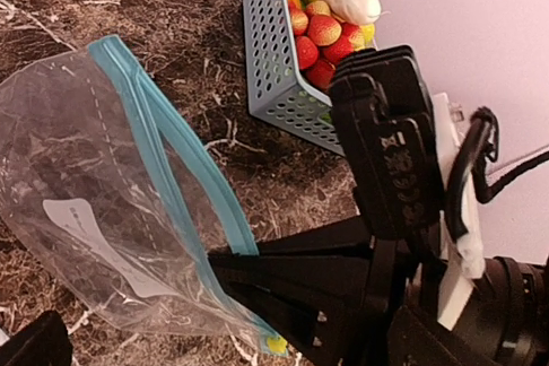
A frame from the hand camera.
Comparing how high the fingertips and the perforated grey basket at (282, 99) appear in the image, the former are lower.
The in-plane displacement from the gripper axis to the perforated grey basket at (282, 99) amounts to 58 mm to the right and 45 mm down.
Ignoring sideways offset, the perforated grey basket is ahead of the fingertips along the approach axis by 308 mm.
